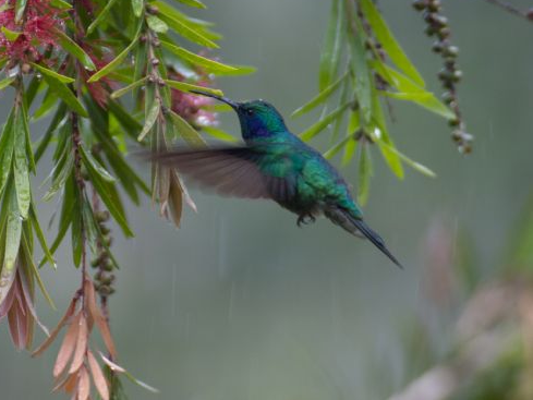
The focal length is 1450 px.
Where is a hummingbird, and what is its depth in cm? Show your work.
Pixel: (275, 171)
Endpoints: (159, 152), (401, 267)
Apparent size = sqrt((401 - 159)^2 + (267 - 152)^2) = 268 px
Physical size: about 12.0 cm
Distance = focal length * physical size / apparent size = 1450 * 12.0 / 268 = 64.9 cm
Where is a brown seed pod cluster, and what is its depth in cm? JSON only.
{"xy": [441, 39], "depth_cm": 57.7}
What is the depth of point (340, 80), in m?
0.587
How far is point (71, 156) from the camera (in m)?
0.500
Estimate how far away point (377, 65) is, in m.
0.584
